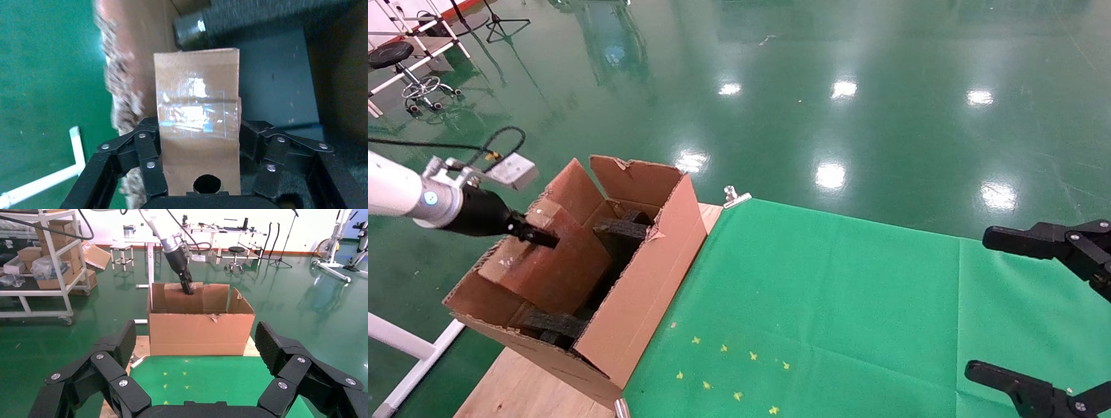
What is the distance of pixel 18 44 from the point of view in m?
0.427

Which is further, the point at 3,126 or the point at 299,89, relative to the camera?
the point at 3,126

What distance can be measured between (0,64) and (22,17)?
132 mm

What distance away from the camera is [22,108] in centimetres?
45.7

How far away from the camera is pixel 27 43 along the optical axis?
42.2 centimetres

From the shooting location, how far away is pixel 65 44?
39.9 centimetres

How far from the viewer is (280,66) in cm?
34.1

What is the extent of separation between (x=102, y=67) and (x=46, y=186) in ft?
1.148

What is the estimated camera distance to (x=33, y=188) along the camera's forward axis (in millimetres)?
488

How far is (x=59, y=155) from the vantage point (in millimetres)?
454

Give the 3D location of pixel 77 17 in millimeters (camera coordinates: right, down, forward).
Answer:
(-219, -182, 382)

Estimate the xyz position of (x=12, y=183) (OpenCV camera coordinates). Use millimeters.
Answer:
(-460, 207, 504)

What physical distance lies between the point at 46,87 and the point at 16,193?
31.4 centimetres

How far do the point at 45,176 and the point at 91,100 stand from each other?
251 millimetres

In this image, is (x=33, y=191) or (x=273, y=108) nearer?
(x=273, y=108)

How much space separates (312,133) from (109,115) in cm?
39.9

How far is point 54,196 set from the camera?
48.4cm

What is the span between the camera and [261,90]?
35.3cm

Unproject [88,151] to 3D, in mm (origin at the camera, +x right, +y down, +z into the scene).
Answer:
(-221, 103, 432)

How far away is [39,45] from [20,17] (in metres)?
0.074
